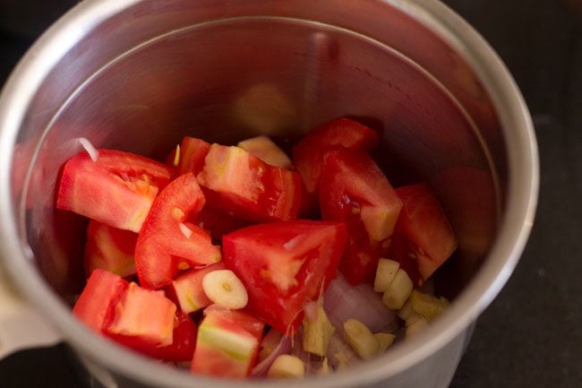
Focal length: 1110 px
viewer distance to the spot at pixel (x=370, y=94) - 25.5 cm
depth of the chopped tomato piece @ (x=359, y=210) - 24.7 cm
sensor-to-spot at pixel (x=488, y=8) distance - 31.8 cm
